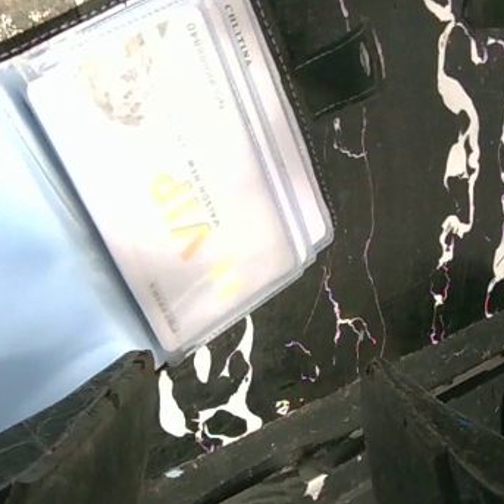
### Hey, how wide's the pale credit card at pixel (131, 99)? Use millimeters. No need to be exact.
54

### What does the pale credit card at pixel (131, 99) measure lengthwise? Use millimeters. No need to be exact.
90

